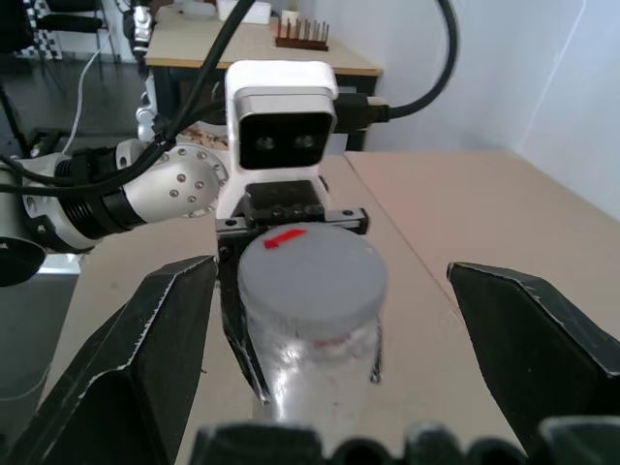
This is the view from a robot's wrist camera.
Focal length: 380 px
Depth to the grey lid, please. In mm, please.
116
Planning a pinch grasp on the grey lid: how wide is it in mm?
46
